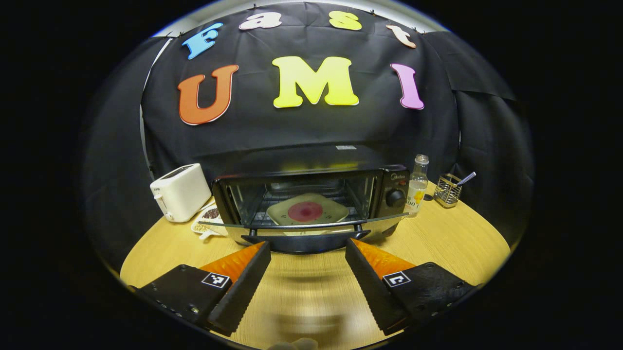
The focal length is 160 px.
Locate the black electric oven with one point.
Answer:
(311, 194)

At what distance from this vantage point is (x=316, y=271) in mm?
234

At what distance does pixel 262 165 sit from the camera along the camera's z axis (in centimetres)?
27.0

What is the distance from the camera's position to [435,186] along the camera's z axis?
477 mm

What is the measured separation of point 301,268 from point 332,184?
263mm

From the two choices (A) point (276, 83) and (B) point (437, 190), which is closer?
(B) point (437, 190)

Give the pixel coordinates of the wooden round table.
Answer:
(448, 243)

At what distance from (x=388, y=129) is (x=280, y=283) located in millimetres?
685

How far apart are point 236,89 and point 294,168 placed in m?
0.508

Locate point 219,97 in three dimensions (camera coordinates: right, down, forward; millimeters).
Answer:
(-353, -362, 456)

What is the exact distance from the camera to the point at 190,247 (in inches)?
10.59

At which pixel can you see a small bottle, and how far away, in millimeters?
(417, 184), 306 millimeters

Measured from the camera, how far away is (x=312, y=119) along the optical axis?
0.533m

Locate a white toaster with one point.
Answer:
(180,191)

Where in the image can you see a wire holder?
(448, 190)

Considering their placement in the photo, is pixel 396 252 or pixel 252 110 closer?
pixel 396 252

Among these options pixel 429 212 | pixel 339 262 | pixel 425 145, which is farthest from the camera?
pixel 425 145

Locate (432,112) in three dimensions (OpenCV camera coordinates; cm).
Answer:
(63.1, -38.7, 53.6)

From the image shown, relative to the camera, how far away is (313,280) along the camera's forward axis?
21.3 centimetres

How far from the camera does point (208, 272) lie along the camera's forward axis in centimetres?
6.5

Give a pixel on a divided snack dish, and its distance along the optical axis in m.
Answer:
(207,218), 0.365 m

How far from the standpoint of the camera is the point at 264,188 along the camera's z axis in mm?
417

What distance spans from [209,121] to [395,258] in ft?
2.262
